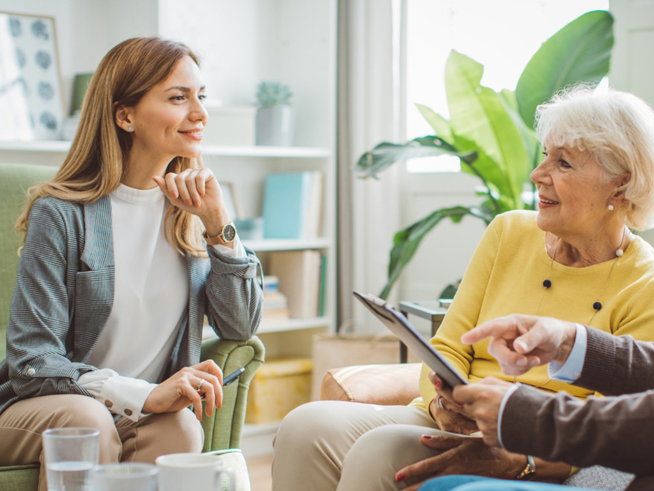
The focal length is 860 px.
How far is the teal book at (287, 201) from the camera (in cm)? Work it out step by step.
Endpoints: (287, 172), (287, 238)
Physical span ≈ 28.4 cm
Span in pixels = 238 − 172 = 66 px
Distance from the camera = focal length × physical span ÷ span in pixels = 860 × 28.4 ÷ 66 = 370.1 cm
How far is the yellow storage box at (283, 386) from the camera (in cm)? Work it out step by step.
Endpoints: (248, 390), (311, 390)
Physical span ≈ 26.3 cm
Span in pixels = 311 − 248 = 63 px
Distance from the camera = focal length × physical span ÷ span in pixels = 860 × 26.3 ÷ 63 = 359.0 cm
